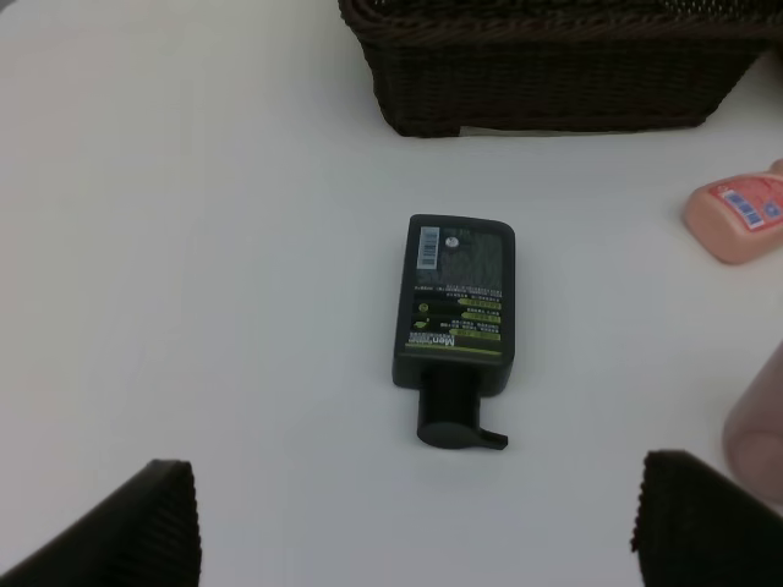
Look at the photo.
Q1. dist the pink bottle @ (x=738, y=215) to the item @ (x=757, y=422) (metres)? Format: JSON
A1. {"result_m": 0.142}

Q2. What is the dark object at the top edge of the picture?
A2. A woven basket

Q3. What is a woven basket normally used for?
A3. Holding or storing items

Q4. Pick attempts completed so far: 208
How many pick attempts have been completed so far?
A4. 208 pick attempts

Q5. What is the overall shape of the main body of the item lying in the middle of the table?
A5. Rectangular with rounded corners

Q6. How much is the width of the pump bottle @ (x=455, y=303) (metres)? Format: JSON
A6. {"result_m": 0.063}

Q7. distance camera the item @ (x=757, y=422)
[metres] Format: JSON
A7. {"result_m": 0.360}

